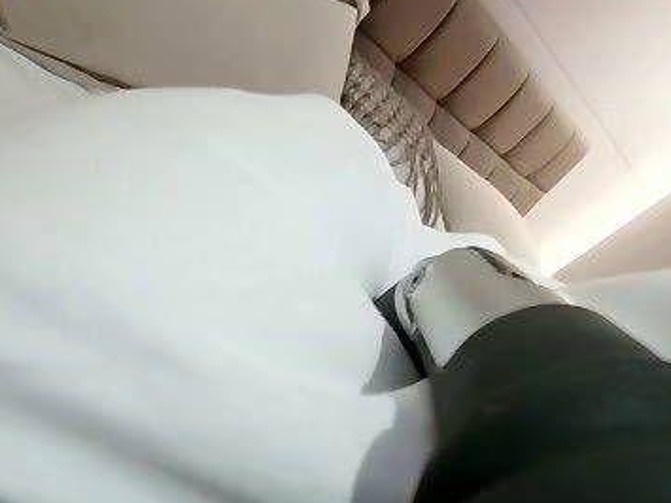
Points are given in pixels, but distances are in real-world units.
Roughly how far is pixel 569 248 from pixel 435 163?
191.2cm

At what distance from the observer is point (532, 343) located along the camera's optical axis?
6.2 cm

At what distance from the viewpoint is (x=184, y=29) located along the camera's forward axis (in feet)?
2.88

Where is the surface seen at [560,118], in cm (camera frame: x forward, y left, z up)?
(193.3, -69.7, 40.8)

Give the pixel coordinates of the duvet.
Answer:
[72, 273]

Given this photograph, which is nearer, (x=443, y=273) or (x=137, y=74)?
(x=443, y=273)

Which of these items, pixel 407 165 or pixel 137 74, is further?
pixel 407 165

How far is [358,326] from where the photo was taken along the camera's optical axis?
0.09 meters

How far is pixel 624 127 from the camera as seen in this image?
2.40 meters

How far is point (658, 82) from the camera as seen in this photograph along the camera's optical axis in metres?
2.25

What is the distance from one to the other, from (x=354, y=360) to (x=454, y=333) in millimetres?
18

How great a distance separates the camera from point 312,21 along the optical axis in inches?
43.86

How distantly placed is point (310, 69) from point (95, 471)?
3.526 feet

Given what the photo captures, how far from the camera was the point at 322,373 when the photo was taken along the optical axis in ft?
0.27

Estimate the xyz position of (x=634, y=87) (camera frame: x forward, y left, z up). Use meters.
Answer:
(2.229, -1.051, 0.568)

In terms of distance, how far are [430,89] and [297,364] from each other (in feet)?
5.28

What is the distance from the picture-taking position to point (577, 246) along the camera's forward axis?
304.9 cm

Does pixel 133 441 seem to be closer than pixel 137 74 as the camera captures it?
Yes
